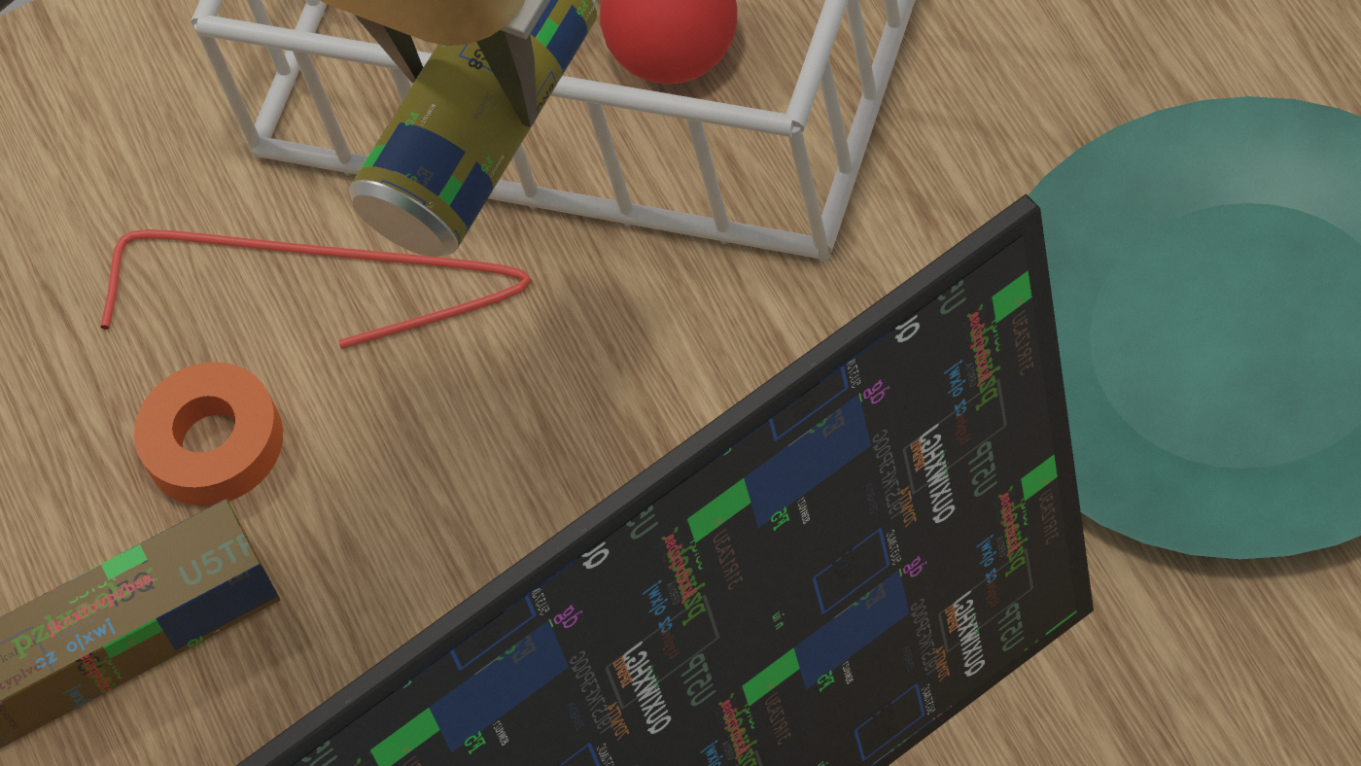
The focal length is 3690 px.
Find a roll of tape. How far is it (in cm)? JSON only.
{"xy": [193, 404], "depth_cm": 182.4}
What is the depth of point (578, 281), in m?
1.843
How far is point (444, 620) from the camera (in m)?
1.248
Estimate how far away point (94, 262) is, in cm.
189.4
